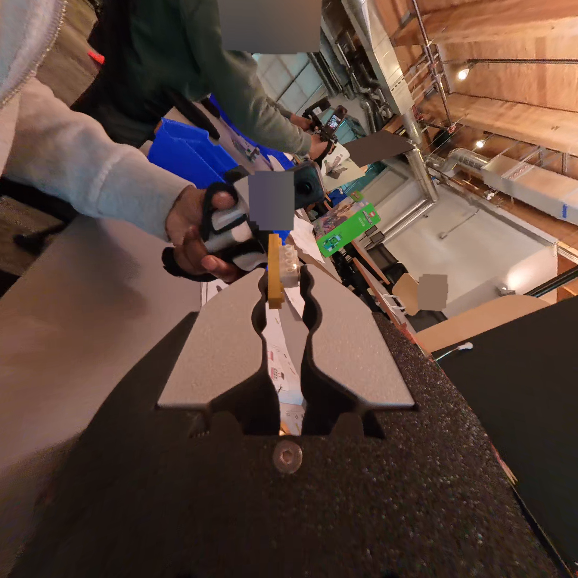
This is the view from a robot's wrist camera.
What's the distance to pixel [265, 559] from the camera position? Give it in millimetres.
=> Approx. 38 mm.
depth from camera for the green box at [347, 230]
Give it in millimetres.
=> Approx. 957 mm.
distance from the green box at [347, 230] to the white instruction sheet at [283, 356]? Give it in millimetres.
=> Approx. 691 mm.
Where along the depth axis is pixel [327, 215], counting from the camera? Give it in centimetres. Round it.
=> Approx. 108 cm.
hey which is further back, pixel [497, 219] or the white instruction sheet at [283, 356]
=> Pixel [497, 219].
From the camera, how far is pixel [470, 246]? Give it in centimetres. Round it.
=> Approx. 470 cm.
